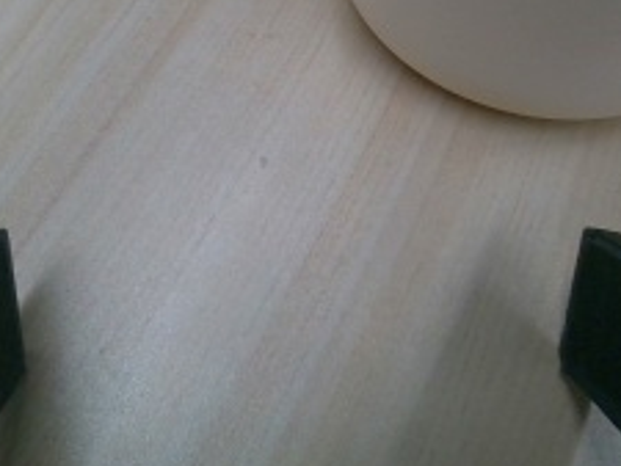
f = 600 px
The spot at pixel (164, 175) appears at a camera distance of 11 centimetres.
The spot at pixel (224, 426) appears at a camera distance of 10 centimetres.
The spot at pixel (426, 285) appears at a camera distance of 11 centimetres.
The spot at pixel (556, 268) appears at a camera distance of 11 centimetres.
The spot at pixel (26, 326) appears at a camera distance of 10 centimetres.
